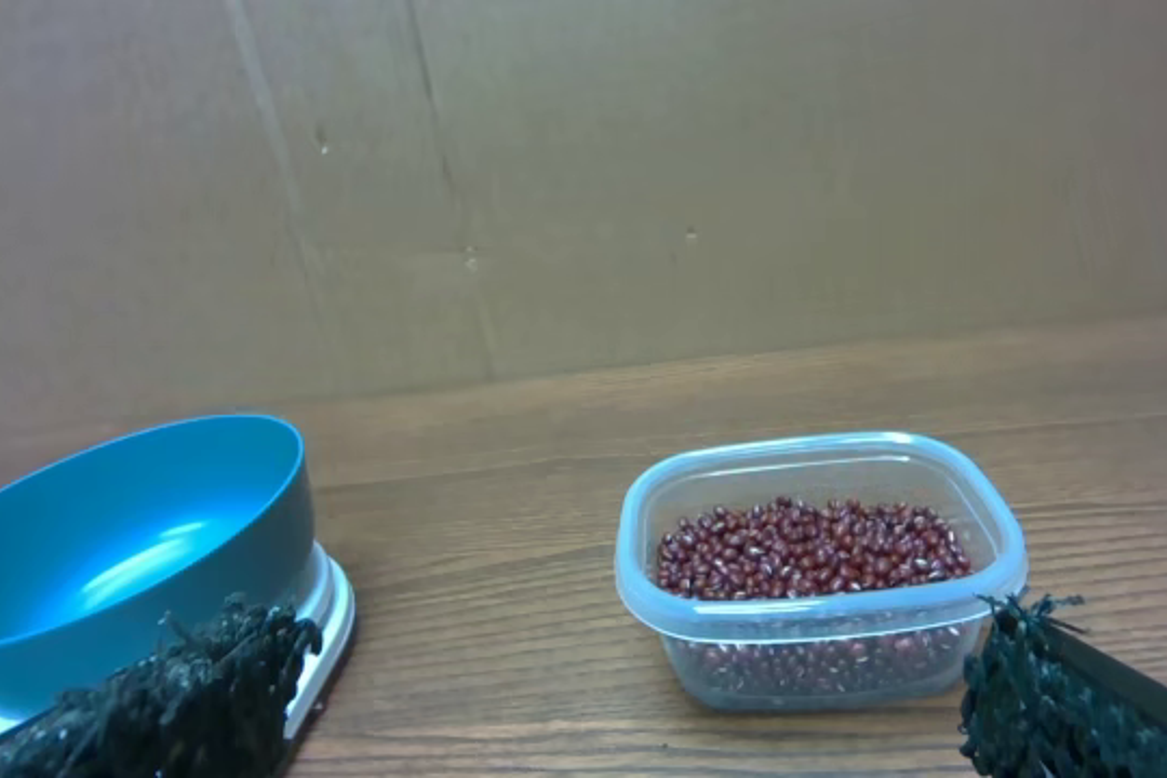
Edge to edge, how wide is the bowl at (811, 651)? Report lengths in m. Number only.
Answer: 0.149
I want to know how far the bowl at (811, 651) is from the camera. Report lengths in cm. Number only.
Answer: 25.5
